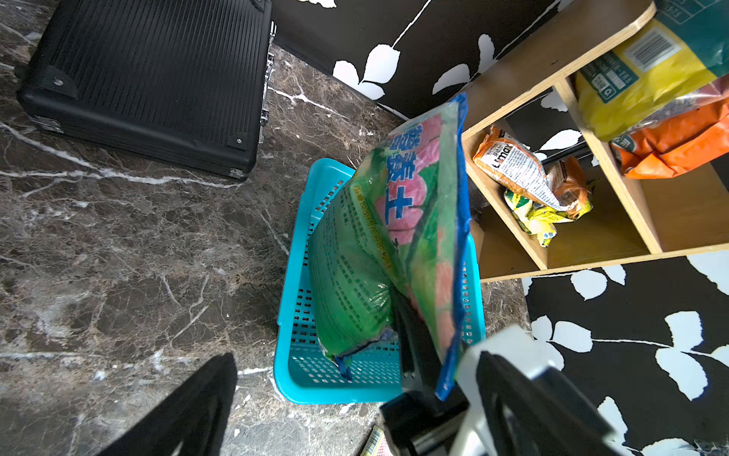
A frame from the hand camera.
Input: For alignment with the turquoise basket at (310, 382), is a rightward move of the end effector required?
[A] No [B] Yes
Output: A
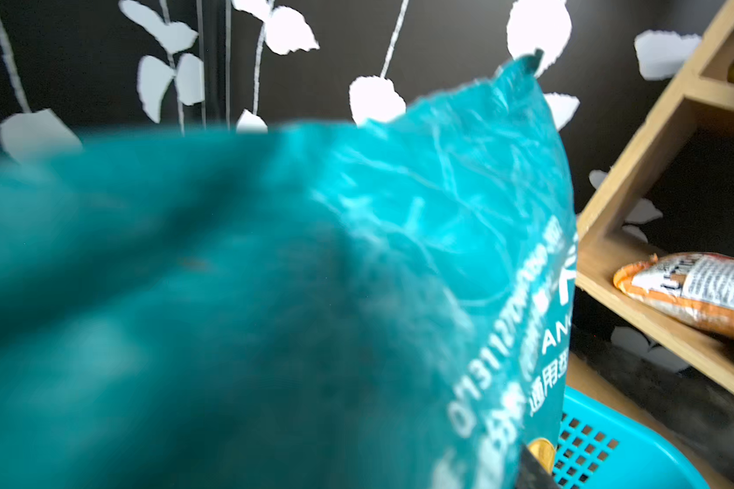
Input: For alignment with the orange fertilizer bag at (729, 292), is a rightward move of the end effector required?
[A] No [B] Yes
Output: B
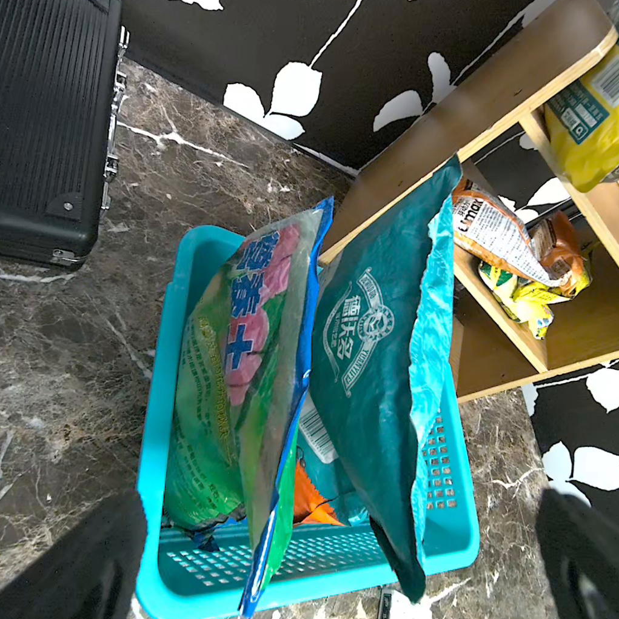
Input: For alignment with the turquoise basket at (190, 584), is a rightward move of the end effector required?
[A] Yes [B] No
Output: B
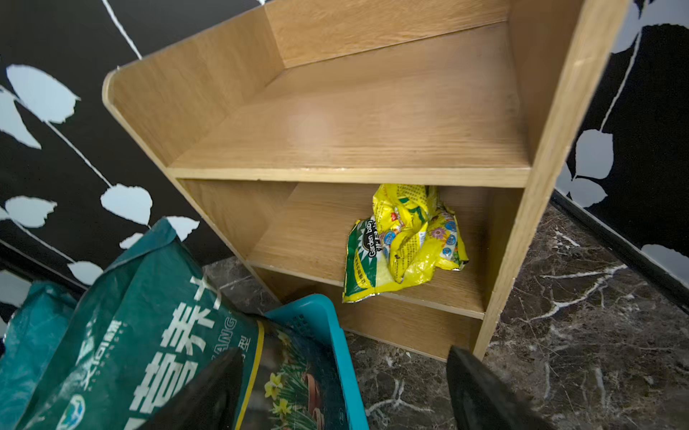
Input: For alignment with the yellow fertilizer bag at (407, 240), is a rightward move of the end effector required?
[A] No [B] Yes
Output: B
